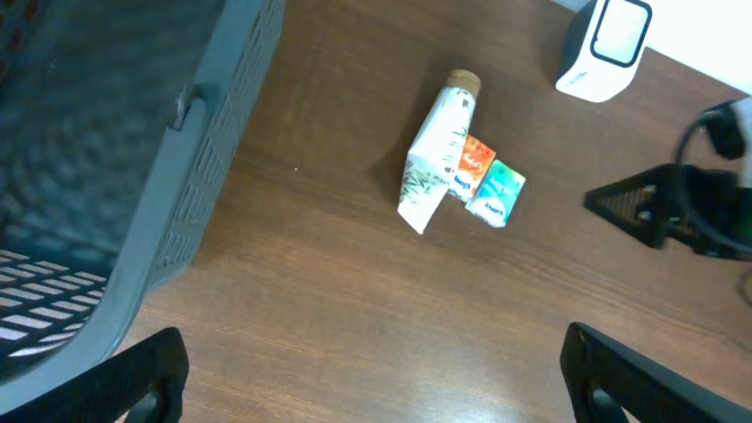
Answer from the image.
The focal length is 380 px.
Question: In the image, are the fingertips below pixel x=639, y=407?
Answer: No.

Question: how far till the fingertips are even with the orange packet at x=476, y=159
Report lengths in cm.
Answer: 40.4 cm.

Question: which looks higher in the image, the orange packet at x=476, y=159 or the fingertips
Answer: The orange packet at x=476, y=159.

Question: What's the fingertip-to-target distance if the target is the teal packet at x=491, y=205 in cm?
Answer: 42.1 cm.

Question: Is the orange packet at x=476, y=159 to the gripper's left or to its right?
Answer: Right.

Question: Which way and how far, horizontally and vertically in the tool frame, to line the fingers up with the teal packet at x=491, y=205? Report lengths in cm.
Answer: 14.5 cm right and 13.4 cm down.

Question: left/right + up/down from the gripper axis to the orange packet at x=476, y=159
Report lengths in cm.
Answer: 12.7 cm right and 8.3 cm down.

